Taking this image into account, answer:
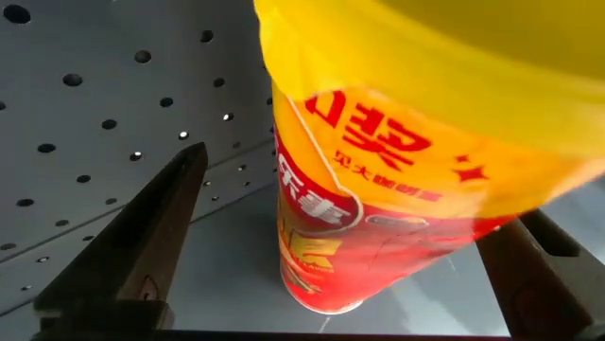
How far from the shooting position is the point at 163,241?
0.282 feet

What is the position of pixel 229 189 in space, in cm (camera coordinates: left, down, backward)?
(4.6, 1.0, -20.4)

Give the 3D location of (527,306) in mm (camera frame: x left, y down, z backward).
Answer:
(-58, 34, -79)

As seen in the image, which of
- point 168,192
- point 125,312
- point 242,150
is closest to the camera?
point 125,312

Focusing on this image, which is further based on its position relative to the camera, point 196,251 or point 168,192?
point 196,251

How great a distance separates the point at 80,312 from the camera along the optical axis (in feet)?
0.203

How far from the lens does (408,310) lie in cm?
19.7

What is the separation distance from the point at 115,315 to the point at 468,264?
21.8 cm

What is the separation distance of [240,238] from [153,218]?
13.0cm

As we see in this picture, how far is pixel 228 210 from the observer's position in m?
0.218

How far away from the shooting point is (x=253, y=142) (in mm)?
179

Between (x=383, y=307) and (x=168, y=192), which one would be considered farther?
(x=383, y=307)

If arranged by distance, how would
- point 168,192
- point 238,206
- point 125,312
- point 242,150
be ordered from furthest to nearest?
point 238,206, point 242,150, point 168,192, point 125,312

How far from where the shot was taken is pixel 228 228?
21.3 cm

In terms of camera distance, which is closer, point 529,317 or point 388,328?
point 529,317

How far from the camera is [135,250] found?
75 millimetres

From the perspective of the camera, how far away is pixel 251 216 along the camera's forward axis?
0.218 m

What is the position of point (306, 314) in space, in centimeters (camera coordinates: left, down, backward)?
(-0.4, 8.7, -19.3)

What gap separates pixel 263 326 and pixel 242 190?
8.6 centimetres

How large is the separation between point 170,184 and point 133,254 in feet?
0.093

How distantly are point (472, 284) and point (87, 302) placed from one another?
21.9cm

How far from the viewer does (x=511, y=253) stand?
8.5cm

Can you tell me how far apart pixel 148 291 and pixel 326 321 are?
14.1 centimetres
